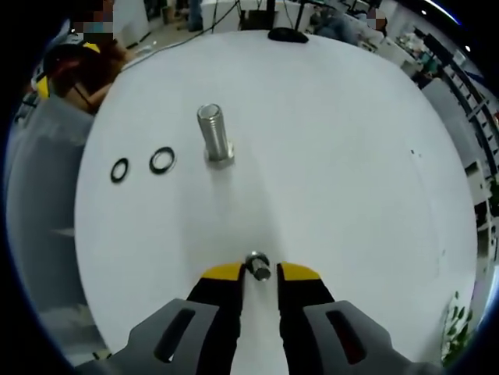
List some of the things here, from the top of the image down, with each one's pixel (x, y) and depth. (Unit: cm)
- large silver bolt: [219, 154], 15.1 cm
- metal washer ring: [155, 170], 16.2 cm
- metal washer ring: [253, 255], 13.9 cm

